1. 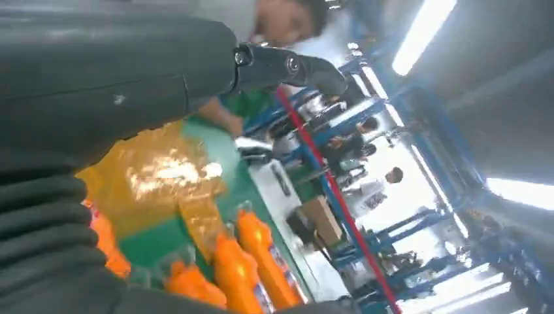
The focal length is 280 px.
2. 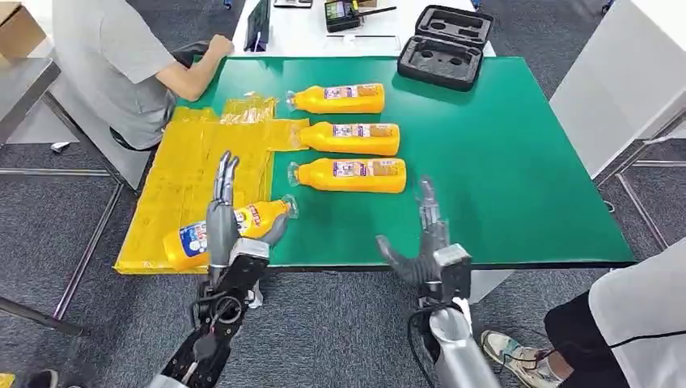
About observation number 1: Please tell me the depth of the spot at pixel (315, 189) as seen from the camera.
2.308 m
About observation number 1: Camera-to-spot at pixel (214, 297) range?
0.351 m
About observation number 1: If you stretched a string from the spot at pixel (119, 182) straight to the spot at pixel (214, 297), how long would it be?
0.202 m
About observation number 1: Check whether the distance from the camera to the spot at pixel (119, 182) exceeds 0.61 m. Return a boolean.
False
